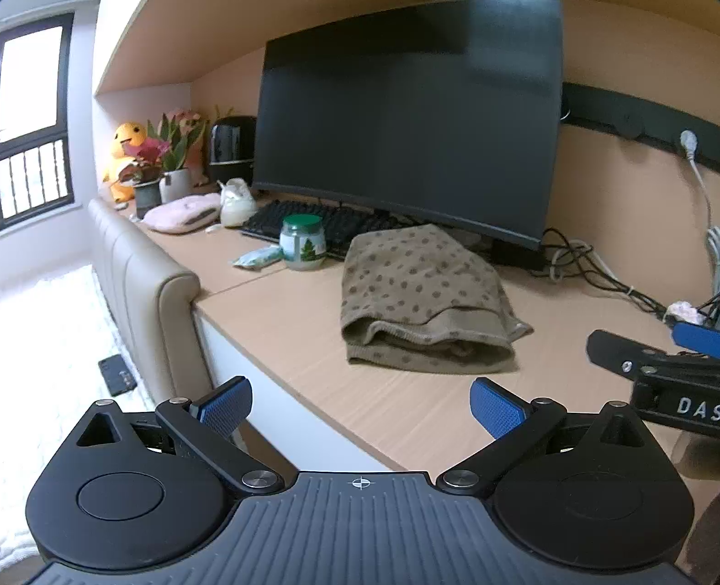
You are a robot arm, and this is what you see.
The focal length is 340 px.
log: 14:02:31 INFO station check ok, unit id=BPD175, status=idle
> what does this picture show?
it shows a light wooden desk with a big black monitor, a folded spotted brown cloth and some small items, seen from behind a gripper.
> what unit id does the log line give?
the unit id is BPD175.
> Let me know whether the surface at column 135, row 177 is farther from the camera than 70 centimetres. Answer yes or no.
Yes
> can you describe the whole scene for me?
a light wooden desk runs along a wall with a large dark monitor, a black keyboard, a green-lidded jar and a folded brown spotted cloth on it. plants and a yellow plush-looking figure sit at the far end, and a bed with a padded headboard and a window are on the left. black gripper parts with blue pads fill the bottom of the view.
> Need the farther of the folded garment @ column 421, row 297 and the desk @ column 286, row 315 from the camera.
The desk
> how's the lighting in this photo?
it's bright enough to see everything clearly, though the window and bed on the left look washed out.
